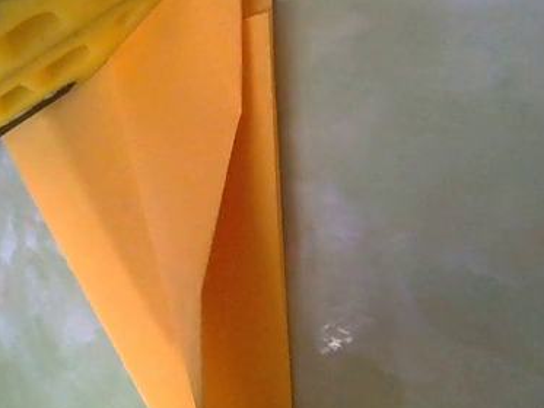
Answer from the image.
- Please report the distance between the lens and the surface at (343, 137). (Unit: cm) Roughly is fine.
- Maybe 8cm.
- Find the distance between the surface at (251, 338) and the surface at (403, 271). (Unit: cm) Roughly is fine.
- roughly 3cm
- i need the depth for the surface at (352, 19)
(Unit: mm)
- It's roughly 76mm from the lens.
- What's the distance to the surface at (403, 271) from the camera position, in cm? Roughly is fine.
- Approximately 7cm.
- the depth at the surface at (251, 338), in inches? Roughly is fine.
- 4in or so.
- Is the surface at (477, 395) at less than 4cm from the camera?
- No.
